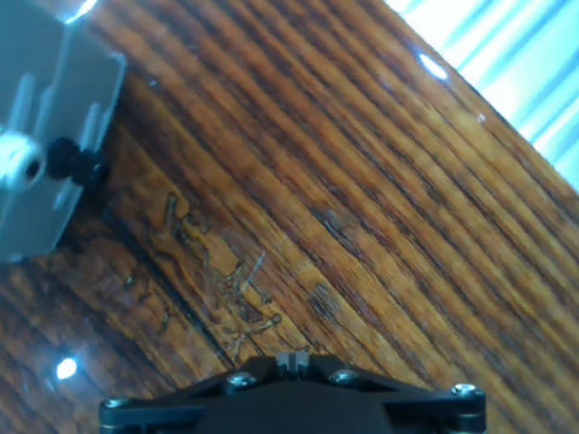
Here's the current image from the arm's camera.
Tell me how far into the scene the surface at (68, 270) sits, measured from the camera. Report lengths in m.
0.435 m
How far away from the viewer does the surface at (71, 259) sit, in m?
0.435 m
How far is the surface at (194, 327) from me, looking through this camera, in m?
0.432 m
